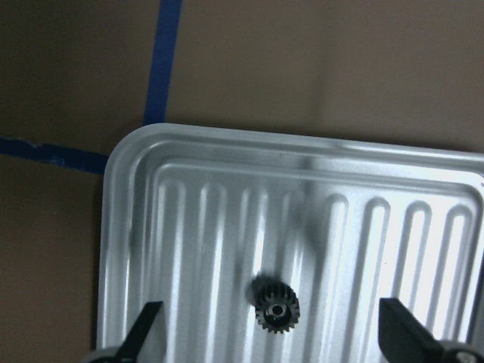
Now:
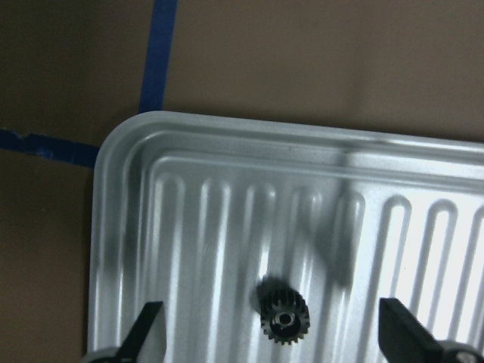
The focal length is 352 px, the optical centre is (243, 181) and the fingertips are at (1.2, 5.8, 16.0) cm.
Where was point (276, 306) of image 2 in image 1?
[270, 298]
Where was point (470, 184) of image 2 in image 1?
[443, 186]
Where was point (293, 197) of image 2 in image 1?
[284, 199]
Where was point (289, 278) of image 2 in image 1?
[280, 273]
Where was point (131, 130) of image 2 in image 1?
[137, 140]
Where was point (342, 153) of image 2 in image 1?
[327, 160]
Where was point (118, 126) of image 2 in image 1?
[125, 137]
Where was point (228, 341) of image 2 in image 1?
[225, 332]
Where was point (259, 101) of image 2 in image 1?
[252, 113]
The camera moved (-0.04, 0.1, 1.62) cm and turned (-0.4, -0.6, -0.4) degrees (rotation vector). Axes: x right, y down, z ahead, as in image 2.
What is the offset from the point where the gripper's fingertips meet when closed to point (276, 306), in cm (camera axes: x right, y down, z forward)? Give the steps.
In image 1: (270, 298)
Lens distortion: small
Without the rotation = (270, 298) rotated by (0.4, 0.6, 0.4) degrees = (273, 296)
Shift in y = 296 - 306 = -10 px
Pixels from centre = 296 - 181 = 115 px
Depth = (focal length * move down - pixels from centre * move ahead) / shift = (352 * 0.1 - 115 * 1.62) / (-10) = (35.2 - 186.3) / (-10) = -151.1 / (-10) = 15.1 cm
Right of the camera = (x - centre x) * depth / focal length = (276 - 243) * 15.1 / 352 = 1.4 cm
Down from the camera = (y - centre y) * depth / focal length = (306 - 181) * 15.1 / 352 = 5.4 cm
Offset = (right, down, depth) - fingertips = (1.4, 5.4, 15.1) - (1.2, 5.8, 16.0) = (0.2, -0.4, -0.9) cm
Between the fingers? yes
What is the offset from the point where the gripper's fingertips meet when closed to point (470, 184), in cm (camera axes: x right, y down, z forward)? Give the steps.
In image 1: (443, 186)
Lens distortion: small
Without the rotation = (443, 186) rotated by (0.4, 0.6, 0.4) degrees = (448, 185)
Shift in x = 448 - 470 = -22 px
Pixels from centre = 448 - 243 = 205 px
Depth = (focal length * move right - pixels from centre * move ahead) / shift = (352 * (-0.04) - 205 * 1.62) / (-22) = (-14.08 - 332.1) / (-22) = -346.18 / (-22) = 15.7 cm
Right of the camera = (x - centre x) * depth / focal length = (470 - 243) * 15.7 / 352 = 10.1 cm
Down from the camera = (y - centre y) * depth / focal length = (184 - 181) * 15.7 / 352 = 0.1 cm
Offset = (right, down, depth) - fingertips = (10.1, 0.1, 15.7) - (1.2, 5.8, 16.0) = (8.9, -5.7, -0.3) cm
Between the fingers? no
